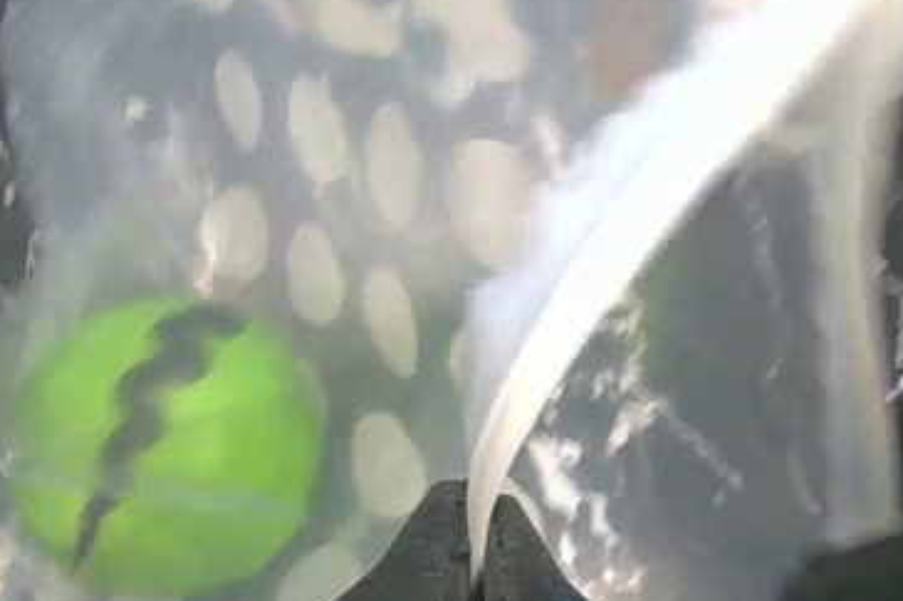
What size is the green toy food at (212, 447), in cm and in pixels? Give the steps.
Actual span ≈ 8.8 cm
Edge pixels: (16, 447), (320, 447)
Span in the image = 320 - 16 = 304 px
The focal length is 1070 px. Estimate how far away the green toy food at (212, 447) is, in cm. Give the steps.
Depth = focal length × actual span / span in the image = 1070 × 8.8 / 304 = 31.0 cm
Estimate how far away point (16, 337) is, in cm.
31.6
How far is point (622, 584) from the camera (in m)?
0.375
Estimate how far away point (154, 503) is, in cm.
29.0
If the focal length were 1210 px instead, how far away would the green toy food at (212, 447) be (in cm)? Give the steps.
Depth = focal length × actual span / span in the image = 1210 × 8.8 / 304 = 35.0 cm
